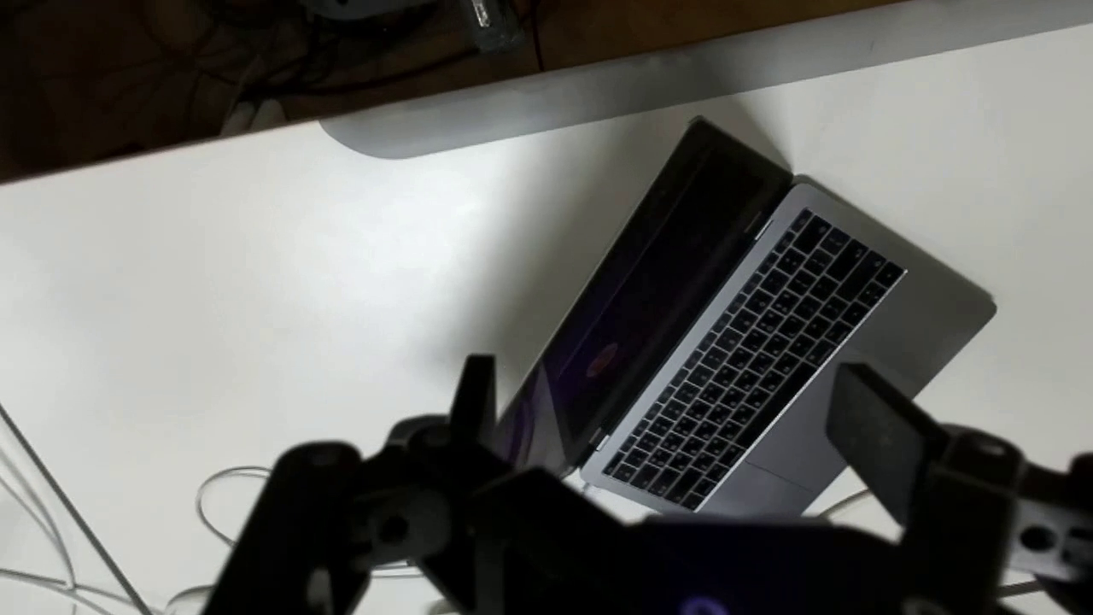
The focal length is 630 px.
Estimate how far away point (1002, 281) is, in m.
0.506
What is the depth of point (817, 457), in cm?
56.8
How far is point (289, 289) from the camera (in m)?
0.484
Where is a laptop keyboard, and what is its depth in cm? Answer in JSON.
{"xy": [821, 280], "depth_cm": 48.7}
